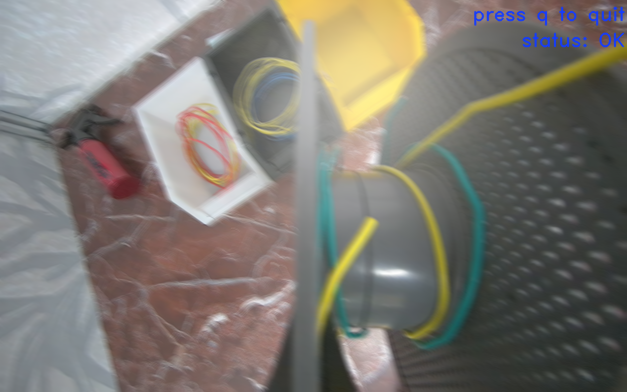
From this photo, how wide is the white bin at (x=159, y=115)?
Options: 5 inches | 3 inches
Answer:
5 inches
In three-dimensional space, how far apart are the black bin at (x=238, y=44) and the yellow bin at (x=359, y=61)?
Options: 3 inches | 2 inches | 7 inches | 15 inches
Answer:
7 inches
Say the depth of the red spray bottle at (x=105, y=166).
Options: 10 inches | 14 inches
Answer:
14 inches
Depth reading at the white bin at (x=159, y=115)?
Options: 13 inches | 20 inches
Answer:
13 inches
